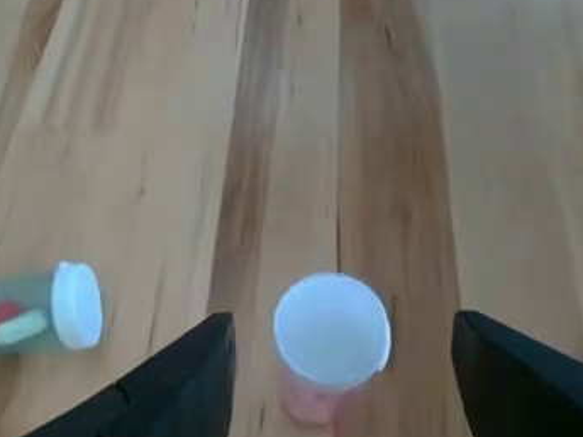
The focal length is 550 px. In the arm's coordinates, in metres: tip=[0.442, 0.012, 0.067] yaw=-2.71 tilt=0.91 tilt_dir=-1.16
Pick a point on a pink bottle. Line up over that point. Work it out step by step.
Pink bottle: pixel (333, 331)
Spot straight below the gripper: (347, 356)
Error right in the image ≈ -0.003 m
Error up in the image ≈ 0.006 m
Image right, in the arm's axes = (cos(yaw), sin(yaw)) = (cos(-2.71), sin(-2.71)) = (-0.908, -0.418)
Image up, in the arm's axes = (-sin(yaw), cos(yaw)) = (0.418, -0.908)
Move = error right × image right + error up × image up = -0.003 × (-0.908, -0.418) + 0.006 × (0.418, -0.908) = (0.005, -0.004) m
Goal = tip + move = (0.442, 0.012) + (0.005, -0.004) = (0.447, 0.008) m
Length of the move = √(0.005² + (-0.004)²) = 0.006 m
Lined up before moving (within 0.02 m)? 0.006 < 0.02, so yes
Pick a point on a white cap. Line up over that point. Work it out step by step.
White cap: pixel (77, 295)
Spot straight below the gripper: (347, 356)
Error right in the image ≈ -0.078 m
Error up in the image ≈ 0.032 m
Image right, in the arm's axes = (cos(yaw), sin(yaw)) = (cos(-2.71), sin(-2.71)) = (-0.908, -0.418)
Image up, in the arm's axes = (-sin(yaw), cos(yaw)) = (0.418, -0.908)
Move = error right × image right + error up × image up = -0.078 × (-0.908, -0.418) + 0.032 × (0.418, -0.908) = (0.084, 0.004) m
Goal = tip + move = (0.442, 0.012) + (0.084, 0.004) = (0.526, 0.016) m
Length of the move = √(0.084² + 0.004²) = 0.084 m
Lined up before moving (within 0.02 m)? 0.084 ≥ 0.02, so no
